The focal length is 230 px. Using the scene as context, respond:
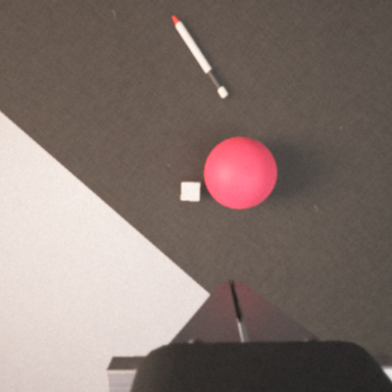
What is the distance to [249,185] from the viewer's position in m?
0.196

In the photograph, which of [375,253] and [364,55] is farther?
[375,253]

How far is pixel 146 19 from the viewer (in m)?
0.247

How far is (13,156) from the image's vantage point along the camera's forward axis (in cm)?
106.5

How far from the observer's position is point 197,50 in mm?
241

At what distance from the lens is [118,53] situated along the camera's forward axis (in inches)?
10.00

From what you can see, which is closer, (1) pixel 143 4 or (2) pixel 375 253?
(1) pixel 143 4

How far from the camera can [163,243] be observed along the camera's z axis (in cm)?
28.3

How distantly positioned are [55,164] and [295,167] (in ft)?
3.557

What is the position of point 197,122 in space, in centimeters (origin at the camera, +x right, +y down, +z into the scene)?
(0.2, -8.2, 25.8)

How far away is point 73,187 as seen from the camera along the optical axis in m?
1.066

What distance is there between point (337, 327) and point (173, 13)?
408 mm

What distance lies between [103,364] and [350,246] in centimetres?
137.7

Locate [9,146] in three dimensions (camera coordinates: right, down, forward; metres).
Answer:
(-0.808, -0.216, 1.059)

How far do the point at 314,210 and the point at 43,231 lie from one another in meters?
1.197

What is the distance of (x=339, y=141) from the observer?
0.820 feet
